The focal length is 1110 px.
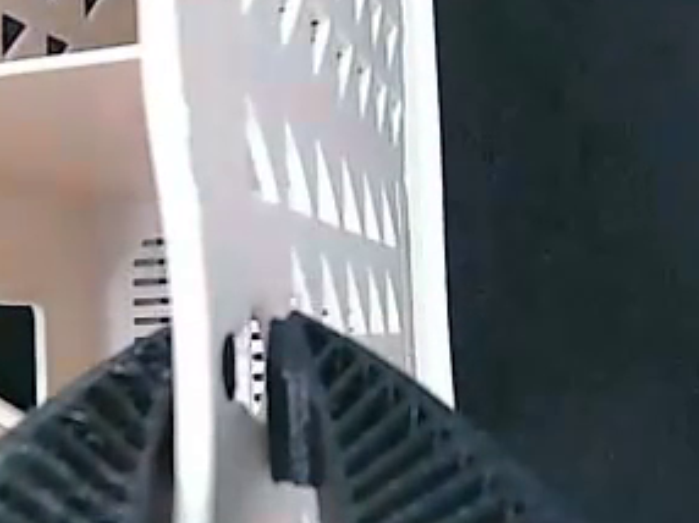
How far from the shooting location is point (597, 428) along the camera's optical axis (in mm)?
294

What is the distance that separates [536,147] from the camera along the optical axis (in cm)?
28.8

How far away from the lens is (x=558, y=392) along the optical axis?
29.1 cm

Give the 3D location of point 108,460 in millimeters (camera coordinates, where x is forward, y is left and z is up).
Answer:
(103, 22, -18)

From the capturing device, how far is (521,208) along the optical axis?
28.8 centimetres

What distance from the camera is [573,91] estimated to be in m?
0.289

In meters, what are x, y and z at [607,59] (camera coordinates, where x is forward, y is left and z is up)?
(0.291, -0.068, 0.053)

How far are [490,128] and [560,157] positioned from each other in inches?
0.81

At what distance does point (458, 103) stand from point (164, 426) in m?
0.190

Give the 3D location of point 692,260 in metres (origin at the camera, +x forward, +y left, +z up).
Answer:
(0.297, -0.091, 0.001)

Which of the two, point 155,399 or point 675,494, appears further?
point 675,494

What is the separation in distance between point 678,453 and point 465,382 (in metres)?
0.061

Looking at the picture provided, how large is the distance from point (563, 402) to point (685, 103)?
3.35 inches

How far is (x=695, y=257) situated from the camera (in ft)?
0.976

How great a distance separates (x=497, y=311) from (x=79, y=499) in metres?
0.199

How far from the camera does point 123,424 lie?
0.108 meters

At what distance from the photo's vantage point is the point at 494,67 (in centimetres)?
28.5

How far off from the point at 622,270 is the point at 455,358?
0.050 m

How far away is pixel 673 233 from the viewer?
0.296m
